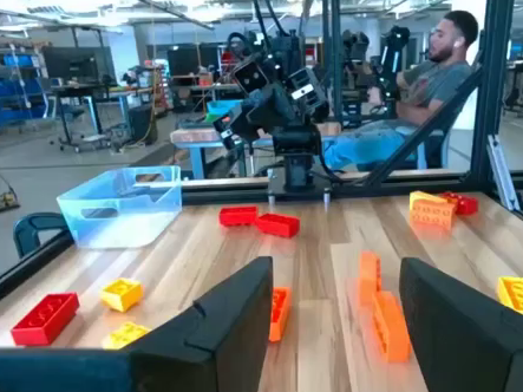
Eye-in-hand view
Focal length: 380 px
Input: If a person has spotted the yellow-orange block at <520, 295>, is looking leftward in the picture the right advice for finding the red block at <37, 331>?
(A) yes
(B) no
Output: A
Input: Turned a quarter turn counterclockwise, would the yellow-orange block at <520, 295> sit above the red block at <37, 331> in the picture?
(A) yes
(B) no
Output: A
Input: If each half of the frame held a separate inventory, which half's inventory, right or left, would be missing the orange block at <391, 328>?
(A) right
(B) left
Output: B
